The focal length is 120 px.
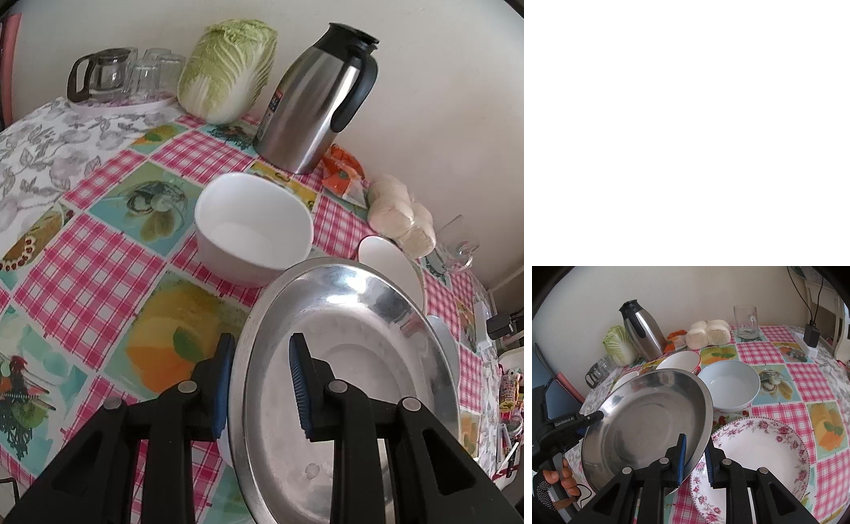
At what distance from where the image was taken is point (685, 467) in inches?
3.60

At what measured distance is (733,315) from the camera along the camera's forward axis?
1.391 feet

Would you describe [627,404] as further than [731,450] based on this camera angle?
Yes

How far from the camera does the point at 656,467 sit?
0.225 feet

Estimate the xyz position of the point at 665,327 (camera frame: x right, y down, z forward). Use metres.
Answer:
(-0.142, -0.398, 0.513)

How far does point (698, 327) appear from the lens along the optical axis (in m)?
0.347

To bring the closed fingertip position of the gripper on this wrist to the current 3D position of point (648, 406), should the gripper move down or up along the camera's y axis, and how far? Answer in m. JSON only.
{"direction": "up", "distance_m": 0.036}

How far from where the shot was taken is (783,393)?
0.204 metres

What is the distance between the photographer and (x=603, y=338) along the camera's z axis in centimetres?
54.7

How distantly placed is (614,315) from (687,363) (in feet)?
1.964

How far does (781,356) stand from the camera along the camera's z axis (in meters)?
0.256

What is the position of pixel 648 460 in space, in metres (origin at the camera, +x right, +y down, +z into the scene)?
(-0.059, 0.071, 0.140)

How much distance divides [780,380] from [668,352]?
405mm

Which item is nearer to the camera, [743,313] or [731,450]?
[731,450]

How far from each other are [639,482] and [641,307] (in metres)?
0.518

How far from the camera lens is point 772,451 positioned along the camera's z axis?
0.505 feet

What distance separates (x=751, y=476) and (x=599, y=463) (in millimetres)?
210

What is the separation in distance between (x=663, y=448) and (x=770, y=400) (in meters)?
0.213

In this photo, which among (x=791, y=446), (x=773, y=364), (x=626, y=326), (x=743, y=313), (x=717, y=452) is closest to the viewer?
(x=717, y=452)

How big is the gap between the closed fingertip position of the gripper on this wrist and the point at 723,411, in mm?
78

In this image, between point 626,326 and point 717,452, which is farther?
point 626,326

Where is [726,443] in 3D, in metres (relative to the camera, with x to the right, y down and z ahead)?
(0.054, 0.060, 0.186)

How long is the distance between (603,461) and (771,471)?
266 mm

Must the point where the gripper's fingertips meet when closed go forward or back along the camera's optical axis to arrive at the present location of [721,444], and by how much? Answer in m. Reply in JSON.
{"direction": "forward", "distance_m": 0.057}

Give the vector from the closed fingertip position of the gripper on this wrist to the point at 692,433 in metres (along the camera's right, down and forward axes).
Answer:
(-0.002, -0.004, 0.012)

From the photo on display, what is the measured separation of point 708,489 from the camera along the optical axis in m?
0.152

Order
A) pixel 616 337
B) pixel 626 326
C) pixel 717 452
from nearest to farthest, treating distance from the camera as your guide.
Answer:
1. pixel 717 452
2. pixel 626 326
3. pixel 616 337
